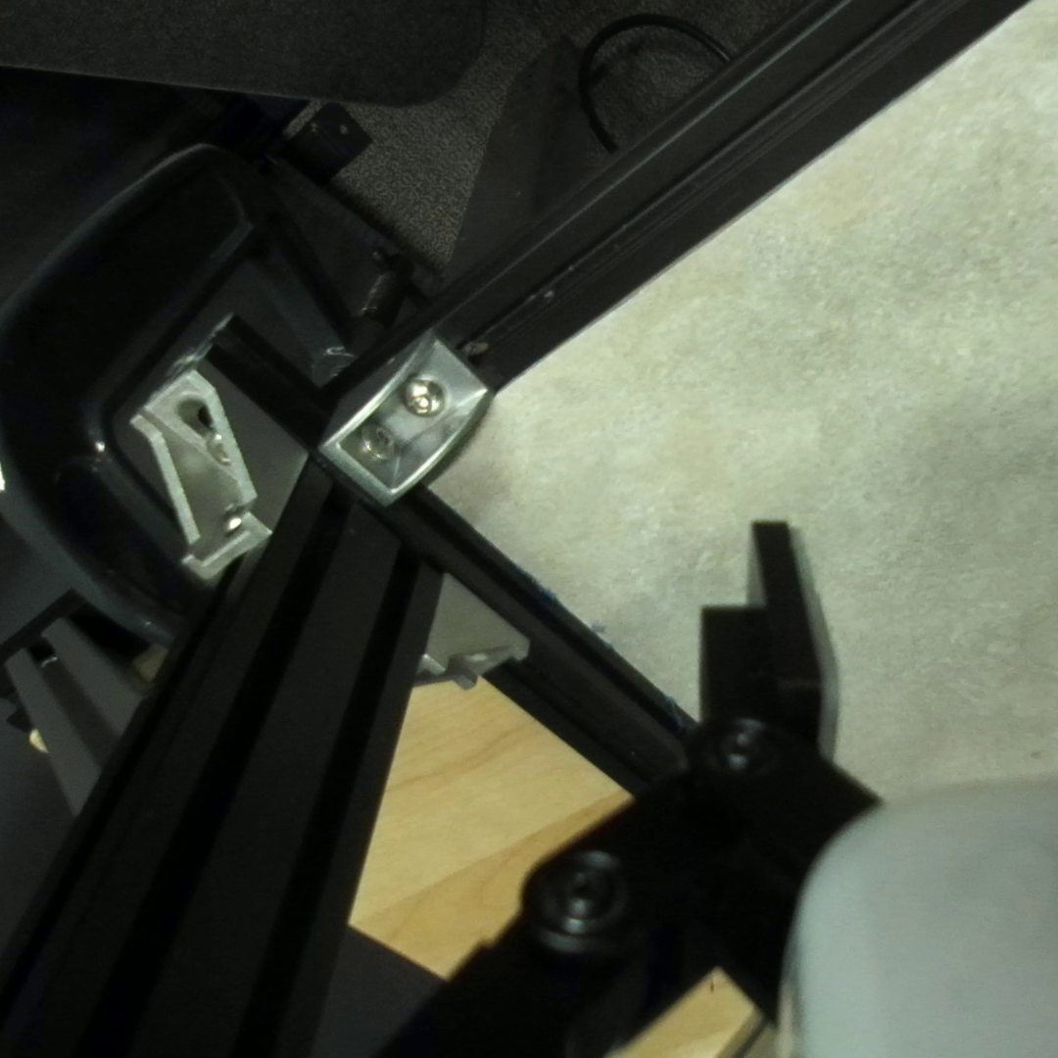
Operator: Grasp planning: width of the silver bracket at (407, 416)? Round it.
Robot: 1 in.
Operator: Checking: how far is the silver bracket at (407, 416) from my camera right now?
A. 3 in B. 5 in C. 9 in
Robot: C
